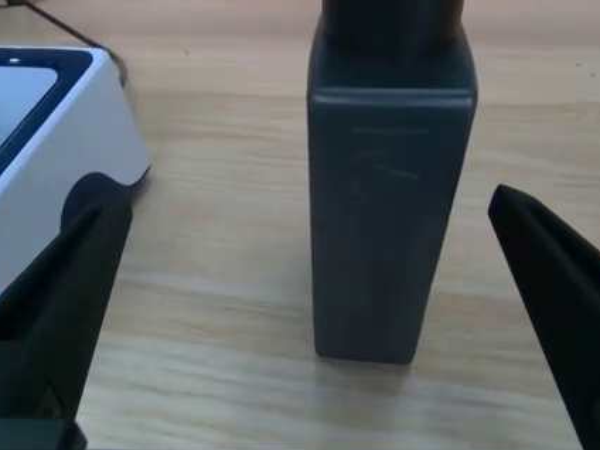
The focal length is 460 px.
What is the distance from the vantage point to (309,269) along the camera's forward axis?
18.6 centimetres

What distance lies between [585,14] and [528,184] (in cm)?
21.1

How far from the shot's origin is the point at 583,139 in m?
0.24

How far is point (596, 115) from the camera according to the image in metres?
0.26

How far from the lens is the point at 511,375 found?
15.1cm

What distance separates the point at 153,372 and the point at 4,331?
0.09m

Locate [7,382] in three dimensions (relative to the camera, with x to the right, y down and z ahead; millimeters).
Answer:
(-42, 23, 65)

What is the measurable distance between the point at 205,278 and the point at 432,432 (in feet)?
0.32

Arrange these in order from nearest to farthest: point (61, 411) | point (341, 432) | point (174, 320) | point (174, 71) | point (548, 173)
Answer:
point (61, 411), point (341, 432), point (174, 320), point (548, 173), point (174, 71)

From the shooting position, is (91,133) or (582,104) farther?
(582,104)

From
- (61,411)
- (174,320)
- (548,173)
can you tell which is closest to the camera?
(61,411)

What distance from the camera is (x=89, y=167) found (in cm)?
18.1

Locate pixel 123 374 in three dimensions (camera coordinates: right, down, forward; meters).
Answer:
(-0.061, 0.051, 0.156)

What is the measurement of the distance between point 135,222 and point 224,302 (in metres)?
0.07

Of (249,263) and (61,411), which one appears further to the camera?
(249,263)

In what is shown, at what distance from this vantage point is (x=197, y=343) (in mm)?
164

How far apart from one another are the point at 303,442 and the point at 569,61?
286mm

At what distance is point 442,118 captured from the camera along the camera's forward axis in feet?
0.27

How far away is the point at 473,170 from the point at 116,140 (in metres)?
0.17

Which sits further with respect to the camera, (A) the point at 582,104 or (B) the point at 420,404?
(A) the point at 582,104

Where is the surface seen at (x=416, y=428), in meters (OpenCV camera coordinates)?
(0.035, 0.061, 0.141)

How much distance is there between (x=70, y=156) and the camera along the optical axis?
16.8cm

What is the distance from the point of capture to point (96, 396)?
151mm
